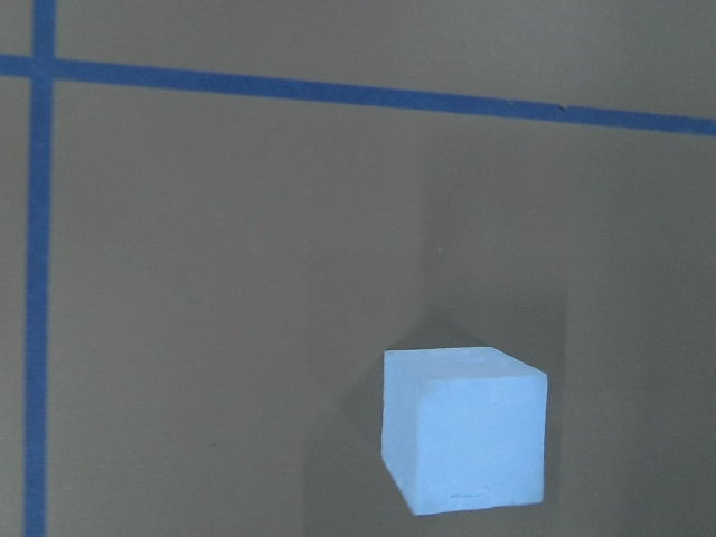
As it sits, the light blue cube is 67 mm tall.
